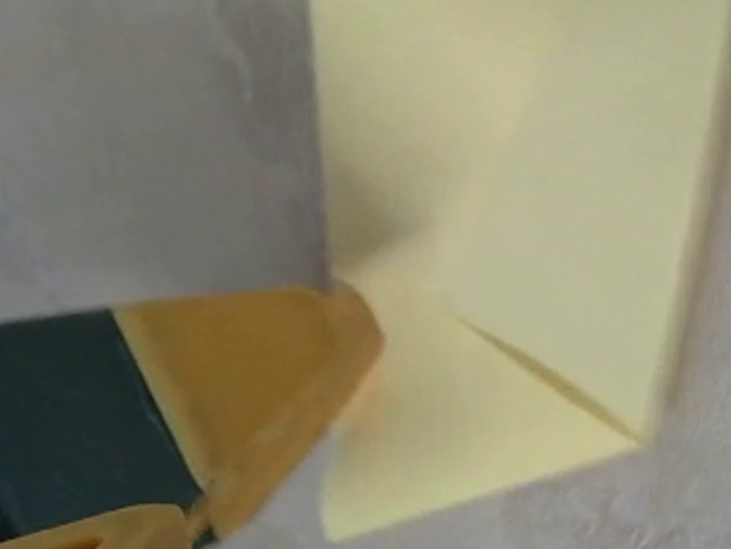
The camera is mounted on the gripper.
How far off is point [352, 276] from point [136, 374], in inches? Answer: Between point [136, 374] and point [352, 276], the distance is 2.9 in.
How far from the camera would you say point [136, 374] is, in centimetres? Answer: Point [136, 374] sits 16.8 cm from the camera.
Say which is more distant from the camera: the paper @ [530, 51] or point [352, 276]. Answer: In terms of distance to the camera, between the paper @ [530, 51] and point [352, 276] the larger belongs to point [352, 276].
